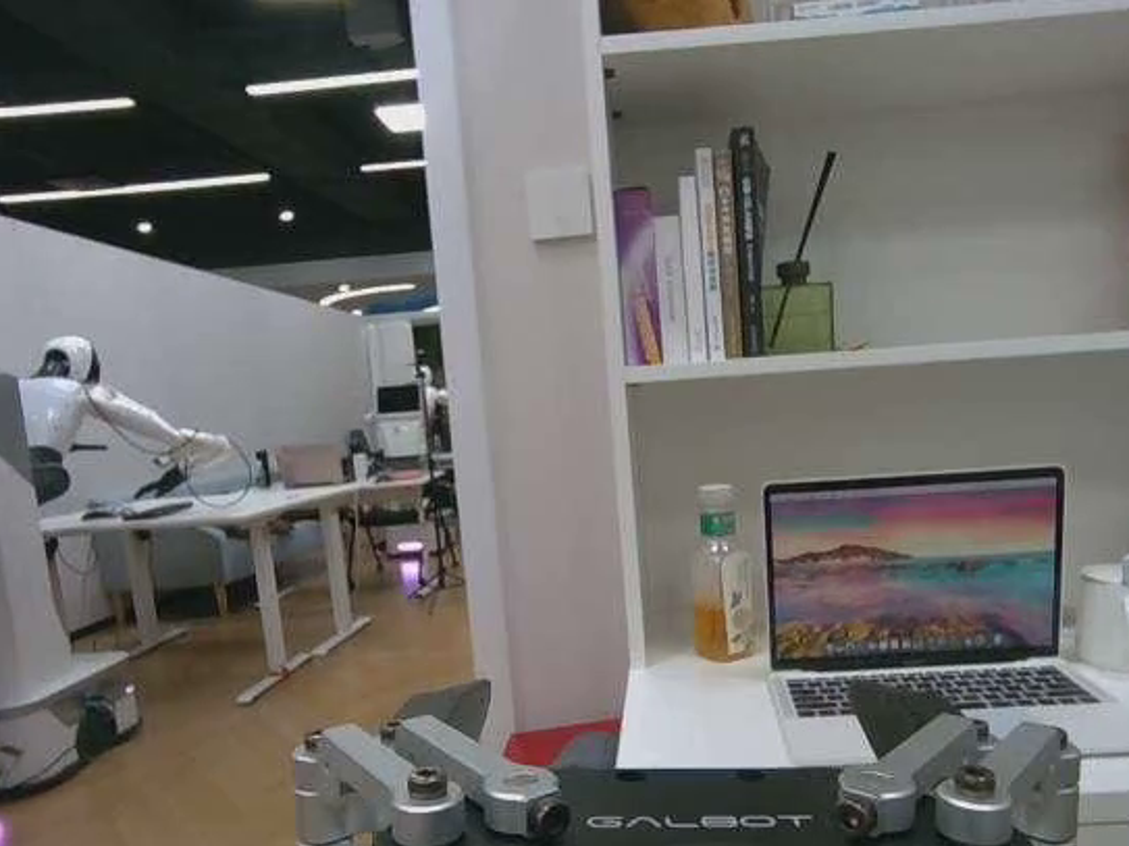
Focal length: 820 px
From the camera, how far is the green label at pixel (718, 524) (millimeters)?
938 mm
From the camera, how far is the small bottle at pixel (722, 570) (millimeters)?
930 mm
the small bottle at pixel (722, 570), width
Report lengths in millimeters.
65 mm
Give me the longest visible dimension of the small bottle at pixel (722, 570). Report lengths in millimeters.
202 mm
